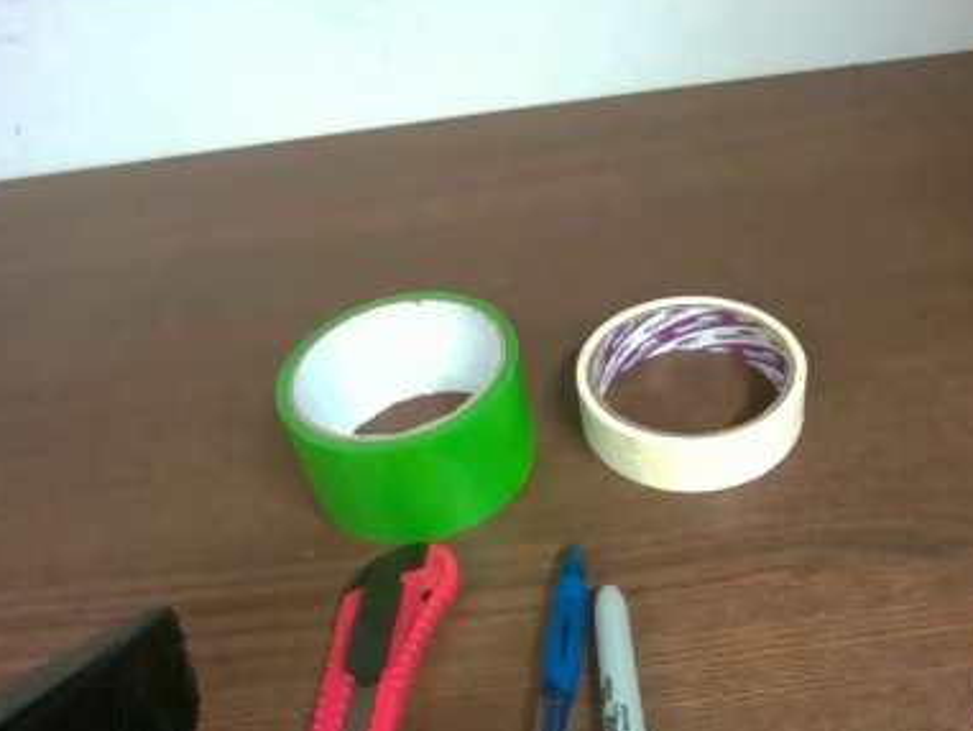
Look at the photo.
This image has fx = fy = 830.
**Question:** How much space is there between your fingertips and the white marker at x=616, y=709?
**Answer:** 159 millimeters

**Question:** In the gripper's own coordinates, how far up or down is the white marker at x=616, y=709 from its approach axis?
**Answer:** down by 122 millimeters

